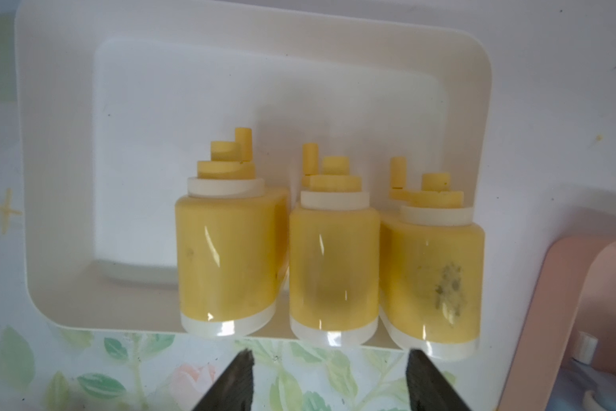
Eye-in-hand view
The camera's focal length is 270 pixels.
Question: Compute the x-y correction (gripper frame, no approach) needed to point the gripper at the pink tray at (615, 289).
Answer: Right 232 millimetres; down 64 millimetres

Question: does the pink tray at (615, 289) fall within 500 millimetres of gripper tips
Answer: Yes

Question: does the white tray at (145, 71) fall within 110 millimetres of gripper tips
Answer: No

